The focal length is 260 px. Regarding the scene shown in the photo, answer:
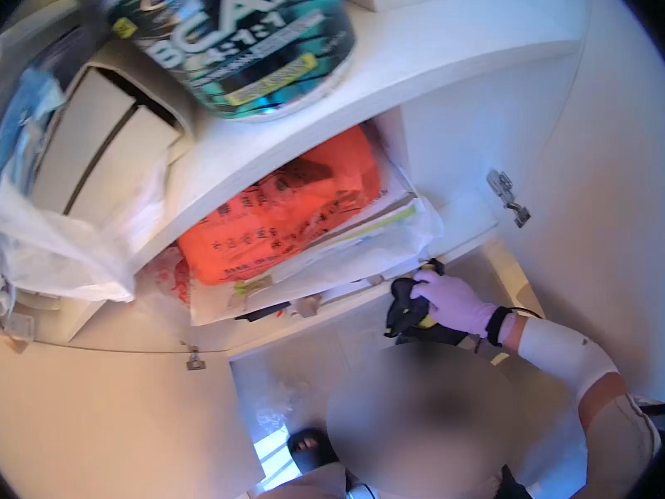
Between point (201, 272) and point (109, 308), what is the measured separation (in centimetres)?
24.6

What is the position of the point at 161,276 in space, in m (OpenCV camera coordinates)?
(-0.317, 0.050, 0.397)

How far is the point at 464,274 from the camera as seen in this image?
580 millimetres

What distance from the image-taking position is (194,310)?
45.1 cm

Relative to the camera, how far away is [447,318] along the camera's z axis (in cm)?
40.9

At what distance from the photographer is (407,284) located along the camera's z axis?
49.0 cm

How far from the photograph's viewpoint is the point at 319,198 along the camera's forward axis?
1.016 feet

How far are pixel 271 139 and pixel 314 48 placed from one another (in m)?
0.05

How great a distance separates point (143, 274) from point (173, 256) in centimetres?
7.3

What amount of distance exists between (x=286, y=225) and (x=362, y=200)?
111 mm

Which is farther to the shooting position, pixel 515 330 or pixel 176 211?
pixel 515 330

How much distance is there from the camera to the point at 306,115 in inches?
4.58

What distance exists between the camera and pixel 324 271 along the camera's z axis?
0.43 meters

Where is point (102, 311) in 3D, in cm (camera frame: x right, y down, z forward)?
(-46.4, 12.5, 34.9)

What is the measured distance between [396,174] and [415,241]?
0.368ft

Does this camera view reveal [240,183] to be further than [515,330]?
No

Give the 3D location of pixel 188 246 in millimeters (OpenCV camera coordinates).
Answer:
(-223, -4, 352)

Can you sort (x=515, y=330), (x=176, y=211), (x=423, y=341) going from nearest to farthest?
(x=176, y=211) → (x=515, y=330) → (x=423, y=341)

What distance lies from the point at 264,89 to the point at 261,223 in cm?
22.8

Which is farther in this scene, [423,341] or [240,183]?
[423,341]

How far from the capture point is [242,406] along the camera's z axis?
579 mm

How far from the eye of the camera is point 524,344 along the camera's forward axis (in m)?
0.29

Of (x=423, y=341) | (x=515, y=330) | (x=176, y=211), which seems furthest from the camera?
(x=423, y=341)
